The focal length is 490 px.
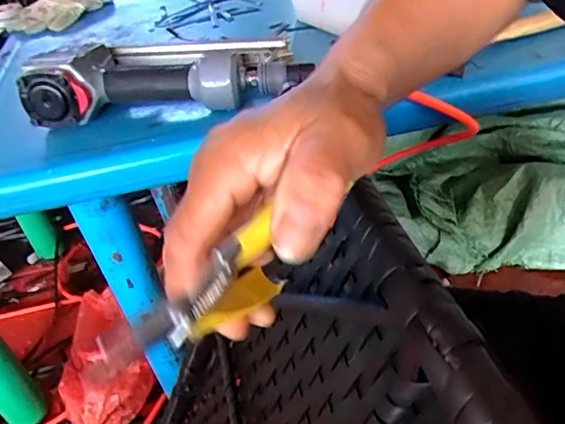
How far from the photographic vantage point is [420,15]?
0.25m

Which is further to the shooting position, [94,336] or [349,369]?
[94,336]

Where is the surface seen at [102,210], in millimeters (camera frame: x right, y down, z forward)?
(-187, -1, 512)

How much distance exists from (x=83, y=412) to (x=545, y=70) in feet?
2.50

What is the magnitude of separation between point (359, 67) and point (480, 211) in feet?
2.56

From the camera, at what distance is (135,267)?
57.4 centimetres

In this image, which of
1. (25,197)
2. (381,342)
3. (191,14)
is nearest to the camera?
(381,342)

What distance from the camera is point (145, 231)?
1126 millimetres

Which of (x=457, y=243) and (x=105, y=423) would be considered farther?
(x=457, y=243)

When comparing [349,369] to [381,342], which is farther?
[349,369]

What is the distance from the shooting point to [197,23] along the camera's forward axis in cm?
71.1

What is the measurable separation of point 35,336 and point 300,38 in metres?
0.75

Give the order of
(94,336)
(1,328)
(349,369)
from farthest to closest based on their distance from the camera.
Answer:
(1,328), (94,336), (349,369)

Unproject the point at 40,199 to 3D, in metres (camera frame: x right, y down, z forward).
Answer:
(-0.207, -0.011, 0.422)

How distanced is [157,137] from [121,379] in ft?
1.57

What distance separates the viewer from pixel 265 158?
0.18m

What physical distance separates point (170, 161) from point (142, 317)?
276 millimetres

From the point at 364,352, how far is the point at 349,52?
0.459ft

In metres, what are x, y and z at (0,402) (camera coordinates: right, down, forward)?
(-0.422, 0.285, 0.736)

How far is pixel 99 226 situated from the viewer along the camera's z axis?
0.53 meters

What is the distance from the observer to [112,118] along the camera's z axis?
48.4cm

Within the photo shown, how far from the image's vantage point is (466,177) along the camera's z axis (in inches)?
38.61

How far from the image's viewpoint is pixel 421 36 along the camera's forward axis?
24.4cm
